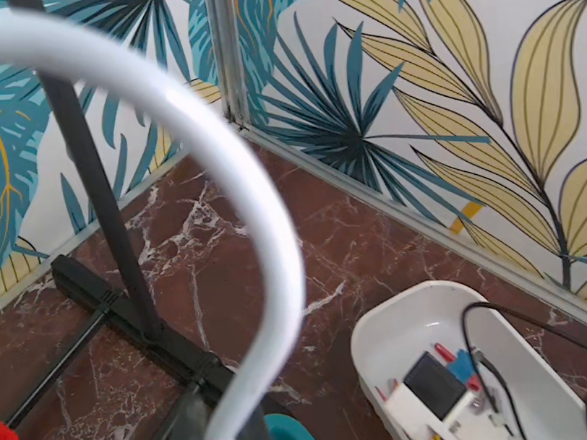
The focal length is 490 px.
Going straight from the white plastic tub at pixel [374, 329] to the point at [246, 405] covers 516 mm.
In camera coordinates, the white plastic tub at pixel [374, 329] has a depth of 586 mm.
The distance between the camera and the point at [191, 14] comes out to 750 mm.
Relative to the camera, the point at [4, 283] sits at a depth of 690 mm.
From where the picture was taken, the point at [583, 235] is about 655 mm away.
